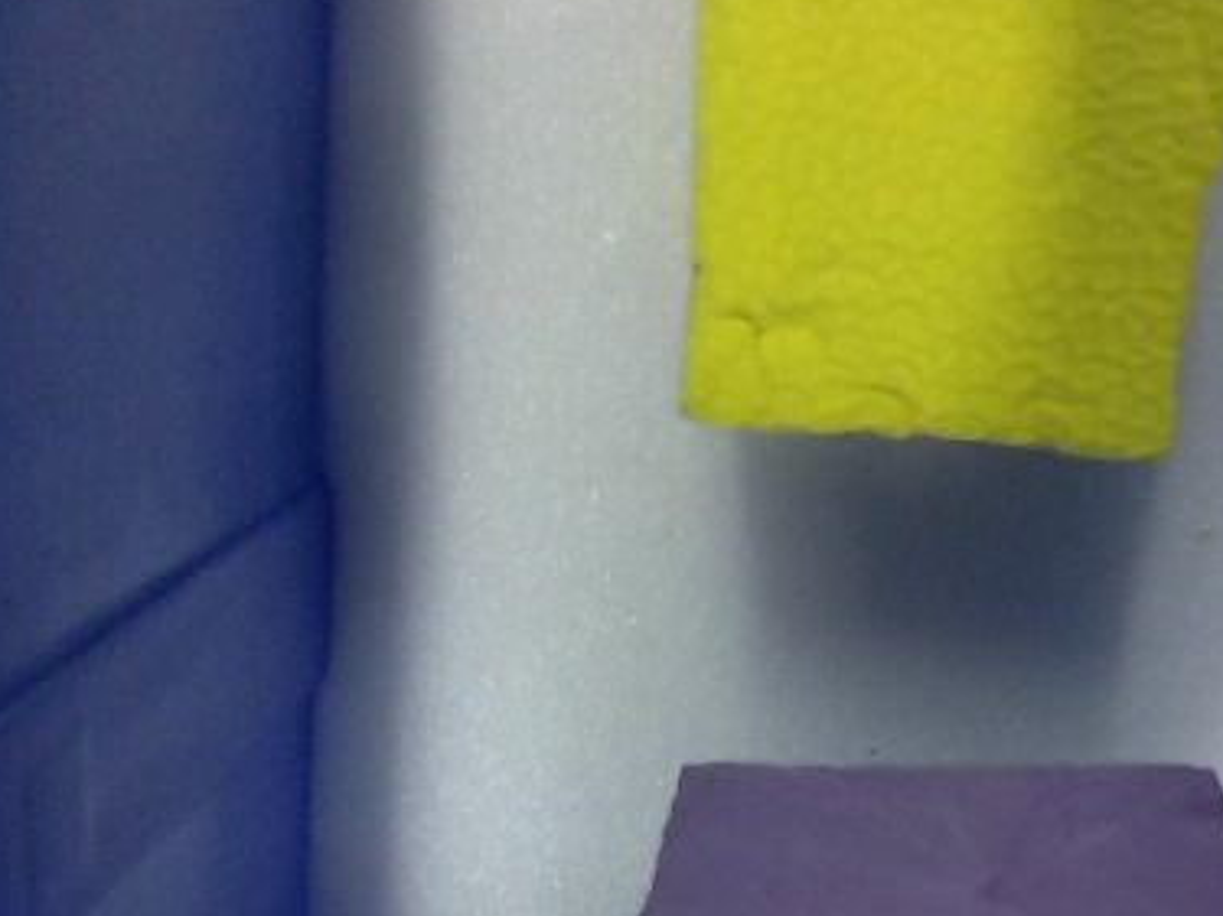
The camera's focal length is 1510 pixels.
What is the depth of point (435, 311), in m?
0.231
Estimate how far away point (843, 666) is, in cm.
25.1
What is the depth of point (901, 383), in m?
0.172
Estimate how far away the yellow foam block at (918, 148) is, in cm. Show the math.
Real size: about 5.6 cm
Endpoints: (698, 129), (1211, 175)
Size in the image = sqrt((1211 - 698)^2 + (175 - 129)^2) = 515 px
Depth = focal length * real size / size in the image = 1510 * 5.6 / 515 = 16.4 cm
